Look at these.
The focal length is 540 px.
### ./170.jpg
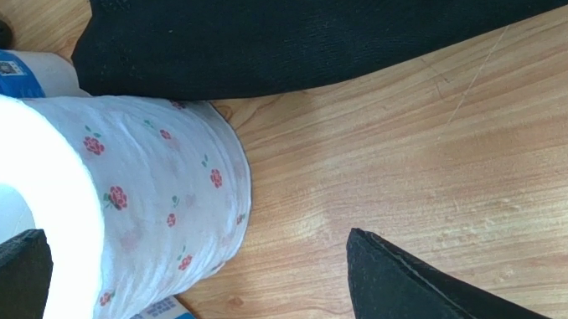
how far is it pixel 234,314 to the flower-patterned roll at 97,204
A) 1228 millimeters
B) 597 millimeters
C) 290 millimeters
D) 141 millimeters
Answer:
D
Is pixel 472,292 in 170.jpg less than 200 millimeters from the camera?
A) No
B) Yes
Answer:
B
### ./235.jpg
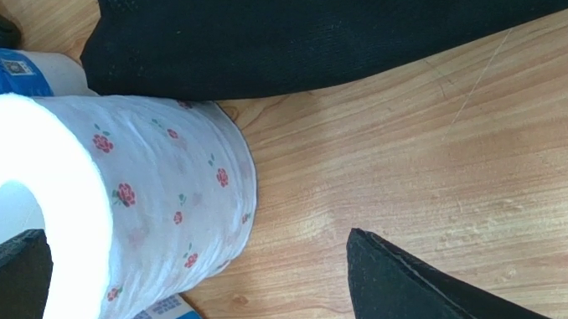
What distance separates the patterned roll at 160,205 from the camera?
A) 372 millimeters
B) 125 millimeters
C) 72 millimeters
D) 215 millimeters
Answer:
D
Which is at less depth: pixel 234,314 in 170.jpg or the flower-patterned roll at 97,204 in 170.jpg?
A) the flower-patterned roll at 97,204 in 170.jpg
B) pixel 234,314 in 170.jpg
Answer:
A
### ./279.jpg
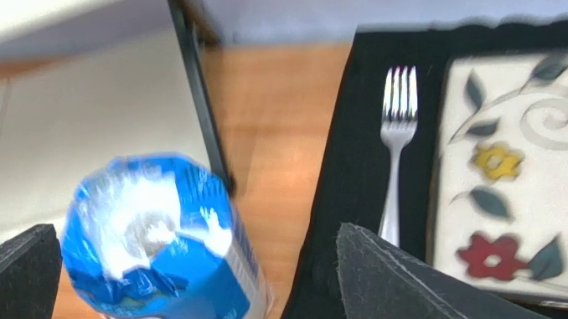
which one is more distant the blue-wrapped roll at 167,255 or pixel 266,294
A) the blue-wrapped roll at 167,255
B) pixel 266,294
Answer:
B
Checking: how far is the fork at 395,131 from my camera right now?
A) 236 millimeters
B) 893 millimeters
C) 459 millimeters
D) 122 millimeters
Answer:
C
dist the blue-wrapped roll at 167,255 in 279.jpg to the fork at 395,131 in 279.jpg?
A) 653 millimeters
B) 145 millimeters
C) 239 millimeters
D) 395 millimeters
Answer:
C
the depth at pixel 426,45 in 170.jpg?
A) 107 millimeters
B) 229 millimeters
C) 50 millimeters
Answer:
B
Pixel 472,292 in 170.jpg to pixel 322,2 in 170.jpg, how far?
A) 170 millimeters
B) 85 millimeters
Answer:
A
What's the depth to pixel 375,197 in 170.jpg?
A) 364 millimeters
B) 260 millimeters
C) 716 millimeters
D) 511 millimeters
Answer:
B
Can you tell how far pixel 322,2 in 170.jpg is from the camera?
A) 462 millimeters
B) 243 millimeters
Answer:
B
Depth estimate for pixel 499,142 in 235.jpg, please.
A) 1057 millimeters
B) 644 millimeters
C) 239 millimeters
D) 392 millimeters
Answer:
C
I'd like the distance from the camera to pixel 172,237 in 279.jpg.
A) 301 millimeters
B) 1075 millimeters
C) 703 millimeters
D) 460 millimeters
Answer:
A
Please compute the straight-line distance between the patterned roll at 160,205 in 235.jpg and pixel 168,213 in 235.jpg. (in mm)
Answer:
6 millimeters
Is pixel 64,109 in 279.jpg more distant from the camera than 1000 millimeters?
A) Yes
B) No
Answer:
B
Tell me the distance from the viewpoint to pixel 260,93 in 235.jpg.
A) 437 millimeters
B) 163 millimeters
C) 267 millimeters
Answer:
C
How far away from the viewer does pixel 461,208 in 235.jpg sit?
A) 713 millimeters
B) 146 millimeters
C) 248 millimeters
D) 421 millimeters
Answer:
C
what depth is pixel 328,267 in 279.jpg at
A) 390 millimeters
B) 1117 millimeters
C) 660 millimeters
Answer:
A
